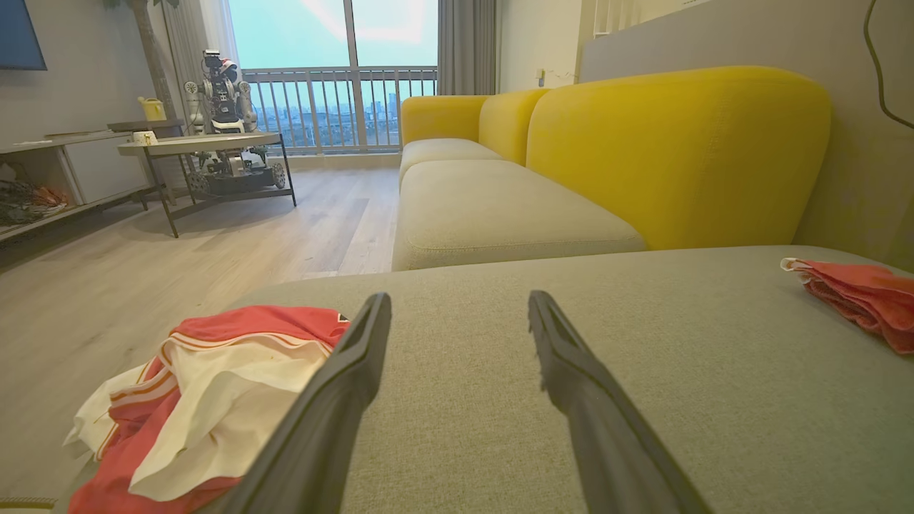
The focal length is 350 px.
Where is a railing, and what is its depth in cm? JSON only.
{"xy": [331, 106], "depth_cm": 377.0}
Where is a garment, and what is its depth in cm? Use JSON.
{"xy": [176, 422], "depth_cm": 22.1}
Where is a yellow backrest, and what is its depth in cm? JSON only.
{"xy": [687, 148], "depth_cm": 71.2}
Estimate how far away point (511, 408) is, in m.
0.279
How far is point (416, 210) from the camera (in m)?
0.921
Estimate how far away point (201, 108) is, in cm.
242.6
